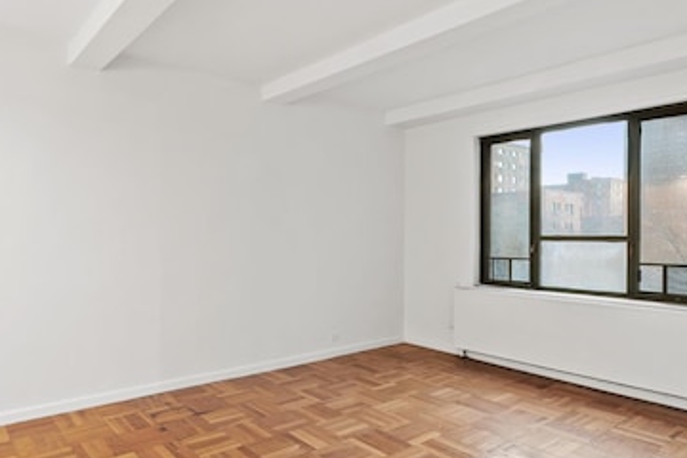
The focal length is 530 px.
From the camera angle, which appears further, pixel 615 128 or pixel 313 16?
pixel 615 128

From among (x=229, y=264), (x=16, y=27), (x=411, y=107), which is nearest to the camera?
(x=16, y=27)

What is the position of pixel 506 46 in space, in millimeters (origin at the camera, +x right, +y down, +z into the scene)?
(1072, -1241, 3944)

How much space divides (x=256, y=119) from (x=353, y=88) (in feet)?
2.97

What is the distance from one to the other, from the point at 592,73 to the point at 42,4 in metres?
3.79

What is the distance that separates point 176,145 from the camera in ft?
13.4

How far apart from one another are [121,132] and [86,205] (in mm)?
603

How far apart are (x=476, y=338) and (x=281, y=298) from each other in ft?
6.32

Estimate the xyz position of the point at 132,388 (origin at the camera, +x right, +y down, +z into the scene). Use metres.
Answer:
(-1.60, 1.21, 3.74)

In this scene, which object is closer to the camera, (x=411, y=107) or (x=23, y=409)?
(x=23, y=409)

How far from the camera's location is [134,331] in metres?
3.78

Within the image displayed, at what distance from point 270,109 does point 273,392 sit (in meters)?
2.47

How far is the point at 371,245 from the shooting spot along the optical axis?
225 inches

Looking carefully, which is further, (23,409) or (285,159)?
(285,159)

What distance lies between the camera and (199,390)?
159 inches

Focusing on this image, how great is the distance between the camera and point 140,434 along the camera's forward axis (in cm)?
312

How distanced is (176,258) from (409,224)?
2.89 meters

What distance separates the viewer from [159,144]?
3951 mm

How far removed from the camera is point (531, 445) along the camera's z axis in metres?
3.36

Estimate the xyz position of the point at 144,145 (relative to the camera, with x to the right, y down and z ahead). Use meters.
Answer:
(-1.53, -0.63, 3.86)

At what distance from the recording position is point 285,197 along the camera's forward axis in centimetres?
489

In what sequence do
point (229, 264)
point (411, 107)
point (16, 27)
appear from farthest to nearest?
point (411, 107), point (229, 264), point (16, 27)

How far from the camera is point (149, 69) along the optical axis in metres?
3.90
